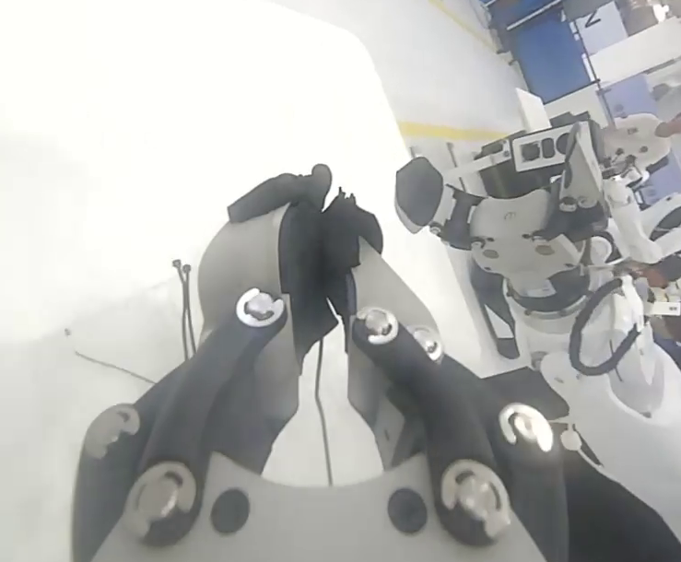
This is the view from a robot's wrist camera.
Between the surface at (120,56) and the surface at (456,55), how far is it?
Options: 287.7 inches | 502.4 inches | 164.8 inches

164.8 inches

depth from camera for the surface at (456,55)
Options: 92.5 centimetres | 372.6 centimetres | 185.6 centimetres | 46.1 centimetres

372.6 centimetres

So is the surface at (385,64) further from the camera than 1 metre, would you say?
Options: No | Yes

Yes

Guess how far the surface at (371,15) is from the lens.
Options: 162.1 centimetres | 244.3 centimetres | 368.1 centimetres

244.3 centimetres

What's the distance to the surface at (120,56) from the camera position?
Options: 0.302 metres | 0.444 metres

0.302 metres

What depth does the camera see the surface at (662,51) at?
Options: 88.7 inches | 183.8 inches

183.8 inches

